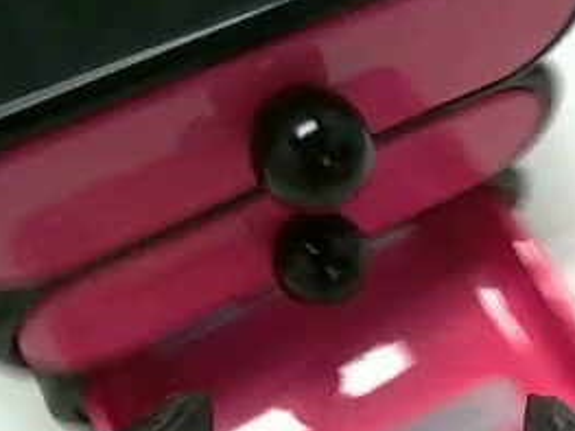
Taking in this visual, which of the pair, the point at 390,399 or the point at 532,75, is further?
the point at 390,399

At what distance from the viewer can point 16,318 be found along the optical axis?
24.5 centimetres

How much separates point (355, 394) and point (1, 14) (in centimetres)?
19.4

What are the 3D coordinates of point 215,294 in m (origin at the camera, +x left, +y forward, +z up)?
(0.023, 0.281, -0.026)

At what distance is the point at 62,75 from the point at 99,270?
0.218ft

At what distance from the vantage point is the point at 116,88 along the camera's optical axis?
0.635ft

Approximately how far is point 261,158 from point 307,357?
0.14 m

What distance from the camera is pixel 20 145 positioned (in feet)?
0.64

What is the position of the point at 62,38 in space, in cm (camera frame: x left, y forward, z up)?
(4.8, 19.7, 3.7)

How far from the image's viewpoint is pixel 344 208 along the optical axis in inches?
10.91

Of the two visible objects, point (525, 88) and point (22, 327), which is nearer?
point (22, 327)

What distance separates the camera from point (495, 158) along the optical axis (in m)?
0.30

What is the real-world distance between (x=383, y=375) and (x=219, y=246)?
0.11m

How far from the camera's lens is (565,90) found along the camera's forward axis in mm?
416

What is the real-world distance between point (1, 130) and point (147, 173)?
3.8 centimetres

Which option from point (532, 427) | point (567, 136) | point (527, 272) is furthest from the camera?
point (567, 136)

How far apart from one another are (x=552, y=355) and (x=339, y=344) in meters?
0.08

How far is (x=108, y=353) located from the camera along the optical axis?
0.28 metres

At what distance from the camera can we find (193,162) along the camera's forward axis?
222mm

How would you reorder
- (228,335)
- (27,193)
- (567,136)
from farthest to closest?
(567,136)
(228,335)
(27,193)

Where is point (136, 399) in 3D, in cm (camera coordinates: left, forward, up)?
(5.6, 32.3, -6.9)

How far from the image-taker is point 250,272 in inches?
11.01

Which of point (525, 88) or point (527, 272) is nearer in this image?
point (525, 88)
